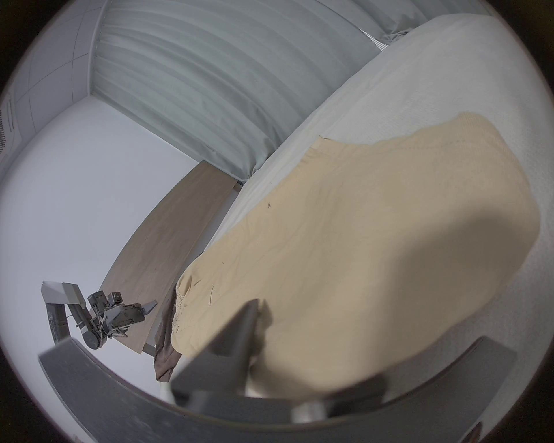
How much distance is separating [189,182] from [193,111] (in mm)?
577

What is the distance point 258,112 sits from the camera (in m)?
0.905

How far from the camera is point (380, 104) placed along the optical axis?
150 millimetres

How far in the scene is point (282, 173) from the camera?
38.0 centimetres

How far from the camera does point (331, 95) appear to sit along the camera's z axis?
61.0 centimetres

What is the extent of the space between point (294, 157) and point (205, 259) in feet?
1.164

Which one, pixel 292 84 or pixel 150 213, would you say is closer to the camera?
pixel 292 84

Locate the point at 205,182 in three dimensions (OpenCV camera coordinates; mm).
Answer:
(-601, -338, 1176)

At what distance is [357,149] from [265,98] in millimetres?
963

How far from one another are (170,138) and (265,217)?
146.1 cm

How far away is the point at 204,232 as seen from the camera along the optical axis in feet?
3.376

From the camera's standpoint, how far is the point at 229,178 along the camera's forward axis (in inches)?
52.03

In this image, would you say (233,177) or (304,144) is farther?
(233,177)

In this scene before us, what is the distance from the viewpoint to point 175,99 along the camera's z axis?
2.762ft

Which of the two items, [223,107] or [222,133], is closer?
[223,107]

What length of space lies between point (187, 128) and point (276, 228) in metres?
1.374

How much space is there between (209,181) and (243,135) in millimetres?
479

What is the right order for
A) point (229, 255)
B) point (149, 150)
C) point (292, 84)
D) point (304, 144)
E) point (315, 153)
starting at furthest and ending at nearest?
point (149, 150)
point (292, 84)
point (304, 144)
point (229, 255)
point (315, 153)

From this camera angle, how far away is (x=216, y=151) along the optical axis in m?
1.189

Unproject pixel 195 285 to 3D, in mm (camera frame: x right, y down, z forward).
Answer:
(-224, 174, 363)

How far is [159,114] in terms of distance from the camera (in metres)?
0.933

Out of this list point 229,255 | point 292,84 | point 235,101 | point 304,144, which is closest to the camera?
point 229,255

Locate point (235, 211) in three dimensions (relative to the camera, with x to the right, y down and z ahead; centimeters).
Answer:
(-20.7, -5.4, 73.2)
